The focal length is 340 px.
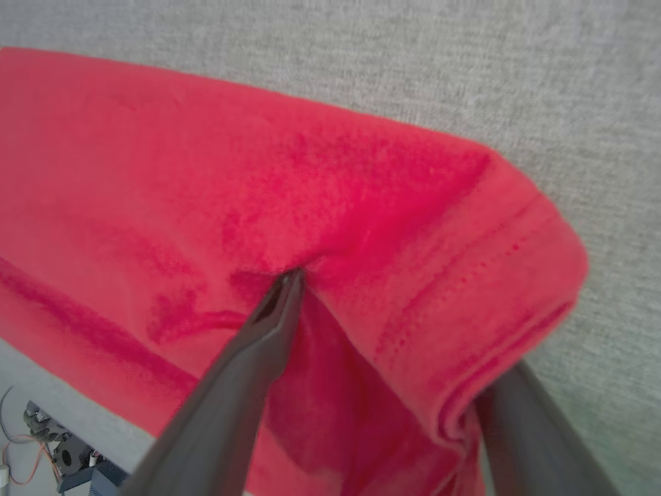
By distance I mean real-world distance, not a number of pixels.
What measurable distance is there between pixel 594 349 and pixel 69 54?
21.5 centimetres

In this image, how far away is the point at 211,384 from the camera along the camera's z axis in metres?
0.068

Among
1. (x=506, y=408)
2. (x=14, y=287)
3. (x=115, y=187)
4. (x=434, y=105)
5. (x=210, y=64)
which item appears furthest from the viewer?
(x=14, y=287)

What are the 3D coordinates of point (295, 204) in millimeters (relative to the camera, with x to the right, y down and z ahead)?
(-11, -13, 104)

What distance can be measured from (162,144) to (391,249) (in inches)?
3.60

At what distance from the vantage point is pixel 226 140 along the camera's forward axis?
11.3cm

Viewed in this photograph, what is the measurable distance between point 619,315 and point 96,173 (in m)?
0.180

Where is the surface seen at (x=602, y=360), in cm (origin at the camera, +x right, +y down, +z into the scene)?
(6.8, 2.8, 7.8)

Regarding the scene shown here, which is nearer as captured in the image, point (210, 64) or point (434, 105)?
point (434, 105)

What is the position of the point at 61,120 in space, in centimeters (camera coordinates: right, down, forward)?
(-11.1, -5.2, 14.3)

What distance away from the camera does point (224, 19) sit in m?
0.110

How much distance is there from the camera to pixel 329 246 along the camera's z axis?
0.101 m

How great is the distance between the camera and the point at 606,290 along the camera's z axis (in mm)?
75

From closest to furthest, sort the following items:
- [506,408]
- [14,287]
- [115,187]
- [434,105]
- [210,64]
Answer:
1. [506,408]
2. [434,105]
3. [210,64]
4. [115,187]
5. [14,287]

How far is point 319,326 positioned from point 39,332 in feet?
0.466

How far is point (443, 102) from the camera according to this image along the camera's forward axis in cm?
8.5

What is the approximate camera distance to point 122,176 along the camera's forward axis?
133 millimetres

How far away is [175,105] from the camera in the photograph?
4.76 inches

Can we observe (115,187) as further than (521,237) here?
Yes

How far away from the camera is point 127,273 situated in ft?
0.455

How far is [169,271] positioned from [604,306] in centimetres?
13.7

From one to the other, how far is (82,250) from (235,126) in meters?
0.092

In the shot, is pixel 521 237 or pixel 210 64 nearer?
pixel 521 237
